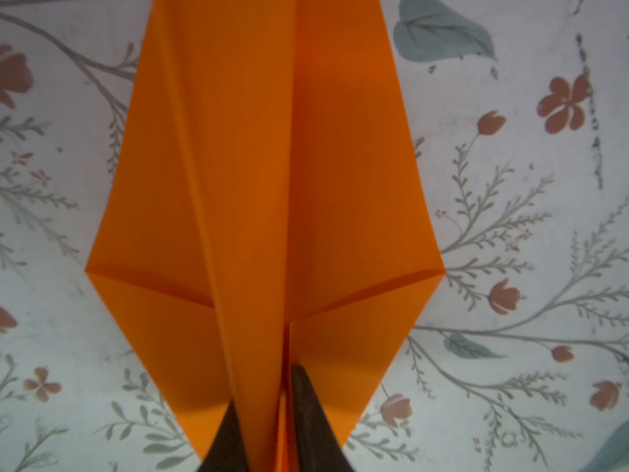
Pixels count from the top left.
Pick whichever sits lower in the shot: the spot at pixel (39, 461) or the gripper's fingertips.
the spot at pixel (39, 461)
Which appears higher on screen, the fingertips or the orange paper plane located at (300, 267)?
the orange paper plane located at (300, 267)
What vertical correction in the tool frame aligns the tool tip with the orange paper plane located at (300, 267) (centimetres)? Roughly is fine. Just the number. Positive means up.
4
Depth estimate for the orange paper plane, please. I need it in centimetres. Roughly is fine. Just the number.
9
